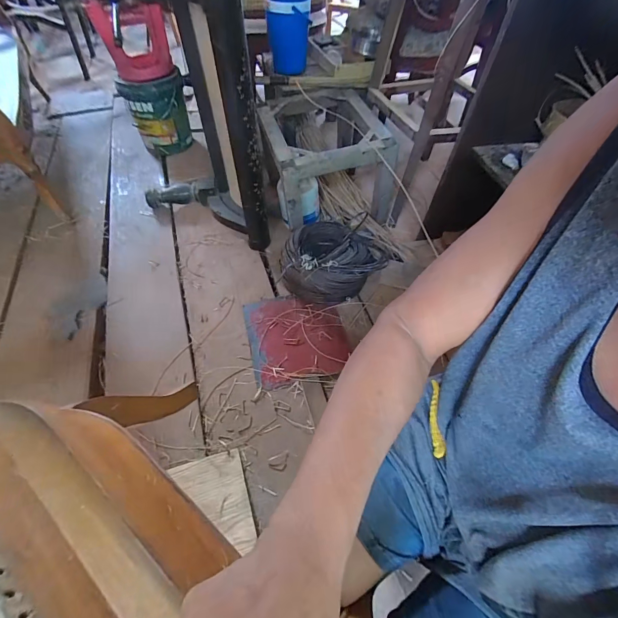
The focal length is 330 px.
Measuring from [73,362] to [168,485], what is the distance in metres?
0.87

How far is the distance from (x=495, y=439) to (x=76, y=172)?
200.1 cm

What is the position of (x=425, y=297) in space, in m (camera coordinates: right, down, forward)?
(0.113, -0.011, 0.323)

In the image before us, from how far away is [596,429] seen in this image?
0.708 ft

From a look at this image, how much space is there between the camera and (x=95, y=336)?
102.9cm

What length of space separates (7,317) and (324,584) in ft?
4.43

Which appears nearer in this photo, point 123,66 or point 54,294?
point 54,294

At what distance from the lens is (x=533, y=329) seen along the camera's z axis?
24.1 cm

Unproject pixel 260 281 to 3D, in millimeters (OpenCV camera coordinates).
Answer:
(-173, -99, 1198)

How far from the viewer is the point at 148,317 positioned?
111.1 cm

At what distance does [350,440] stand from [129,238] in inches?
52.12

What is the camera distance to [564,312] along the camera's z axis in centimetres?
22.0

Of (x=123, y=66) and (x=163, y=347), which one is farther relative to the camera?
(x=123, y=66)

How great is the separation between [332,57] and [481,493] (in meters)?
1.59

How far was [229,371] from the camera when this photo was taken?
0.99m

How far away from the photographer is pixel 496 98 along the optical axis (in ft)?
3.06

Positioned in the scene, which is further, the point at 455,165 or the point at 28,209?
the point at 28,209

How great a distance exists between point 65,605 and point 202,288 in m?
1.04

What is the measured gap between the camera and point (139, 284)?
1.17 m

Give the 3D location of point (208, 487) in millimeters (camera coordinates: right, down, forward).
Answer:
(-246, 437, 817)

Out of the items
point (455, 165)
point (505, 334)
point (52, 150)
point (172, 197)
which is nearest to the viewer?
point (505, 334)

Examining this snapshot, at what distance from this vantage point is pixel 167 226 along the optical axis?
1.36 metres

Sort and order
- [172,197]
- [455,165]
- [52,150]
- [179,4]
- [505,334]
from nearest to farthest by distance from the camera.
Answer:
[505,334] → [179,4] → [455,165] → [172,197] → [52,150]
